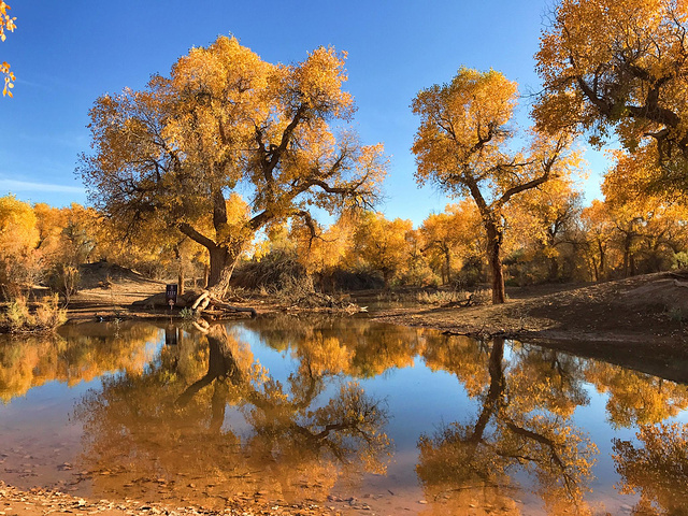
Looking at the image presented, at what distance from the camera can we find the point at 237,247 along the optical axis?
2048 cm

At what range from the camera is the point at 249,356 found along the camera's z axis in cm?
1122

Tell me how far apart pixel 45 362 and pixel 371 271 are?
126 feet

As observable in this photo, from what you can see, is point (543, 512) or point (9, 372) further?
point (9, 372)

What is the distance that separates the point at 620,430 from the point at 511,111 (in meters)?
16.9

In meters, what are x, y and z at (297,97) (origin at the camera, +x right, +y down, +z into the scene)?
(-2.28, -7.83, 19.94)

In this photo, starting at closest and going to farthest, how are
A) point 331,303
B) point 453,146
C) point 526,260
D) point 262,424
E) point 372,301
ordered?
point 262,424 < point 453,146 < point 331,303 < point 372,301 < point 526,260

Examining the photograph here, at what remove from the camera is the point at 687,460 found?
470 cm

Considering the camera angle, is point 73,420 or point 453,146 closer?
point 73,420

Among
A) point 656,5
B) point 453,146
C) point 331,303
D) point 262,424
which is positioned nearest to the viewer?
point 262,424

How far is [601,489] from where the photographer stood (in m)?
4.11

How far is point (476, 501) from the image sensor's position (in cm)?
382

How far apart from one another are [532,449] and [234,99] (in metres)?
20.4

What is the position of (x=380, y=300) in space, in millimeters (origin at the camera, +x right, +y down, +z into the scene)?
(3059, 3607, 34781)

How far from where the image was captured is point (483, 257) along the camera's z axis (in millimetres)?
38500

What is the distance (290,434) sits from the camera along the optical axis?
18.2 feet

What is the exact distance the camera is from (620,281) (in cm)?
1642

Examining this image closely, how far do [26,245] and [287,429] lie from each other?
38283mm

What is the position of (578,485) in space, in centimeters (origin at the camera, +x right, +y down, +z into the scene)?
(242, 234, 422)

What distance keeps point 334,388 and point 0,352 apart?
9.76m

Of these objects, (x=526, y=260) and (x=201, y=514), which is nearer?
(x=201, y=514)

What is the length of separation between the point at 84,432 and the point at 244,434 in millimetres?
2178

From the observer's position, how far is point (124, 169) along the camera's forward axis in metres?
18.5
